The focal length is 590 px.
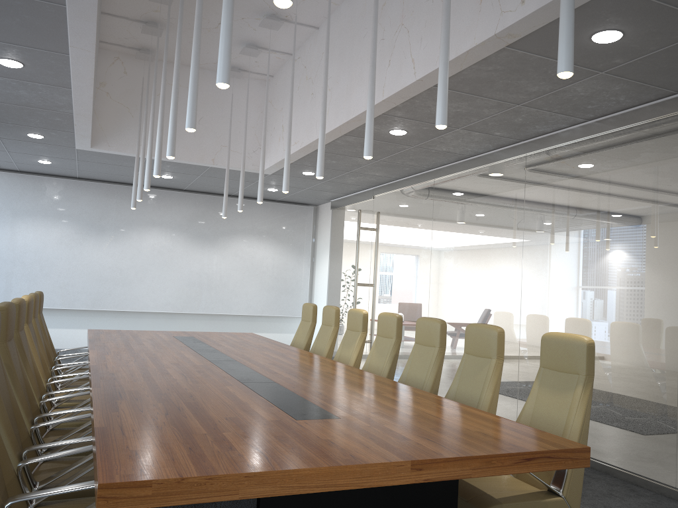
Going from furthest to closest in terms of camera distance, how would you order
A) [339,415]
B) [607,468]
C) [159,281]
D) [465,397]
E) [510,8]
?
[159,281] > [607,468] > [465,397] > [510,8] > [339,415]

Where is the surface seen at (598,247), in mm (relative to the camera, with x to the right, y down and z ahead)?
(2609, -70, 5910)

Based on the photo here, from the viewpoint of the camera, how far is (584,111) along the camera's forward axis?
228 inches

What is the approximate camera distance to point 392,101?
5769 millimetres

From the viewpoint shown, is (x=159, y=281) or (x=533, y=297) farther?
(x=159, y=281)

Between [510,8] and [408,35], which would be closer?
[510,8]

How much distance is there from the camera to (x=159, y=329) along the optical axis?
1197 centimetres

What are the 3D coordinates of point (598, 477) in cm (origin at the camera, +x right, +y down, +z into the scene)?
(241, 209, 547)

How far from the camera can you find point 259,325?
42.0 feet

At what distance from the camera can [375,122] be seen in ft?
21.5

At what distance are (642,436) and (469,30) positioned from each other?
386 centimetres

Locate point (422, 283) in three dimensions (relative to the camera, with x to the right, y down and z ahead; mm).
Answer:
(1272, 447, 8915)

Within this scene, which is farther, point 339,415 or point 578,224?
point 578,224

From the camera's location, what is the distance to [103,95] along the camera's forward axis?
871 centimetres

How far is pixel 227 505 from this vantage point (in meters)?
4.29

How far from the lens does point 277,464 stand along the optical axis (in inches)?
94.0

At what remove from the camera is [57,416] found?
184 inches

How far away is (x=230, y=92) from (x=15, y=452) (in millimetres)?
7324

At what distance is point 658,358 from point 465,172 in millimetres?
3720

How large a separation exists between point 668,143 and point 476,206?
2.81 m

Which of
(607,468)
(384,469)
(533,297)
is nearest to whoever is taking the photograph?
(384,469)

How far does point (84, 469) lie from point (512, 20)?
3827 millimetres

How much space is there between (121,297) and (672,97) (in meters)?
9.84
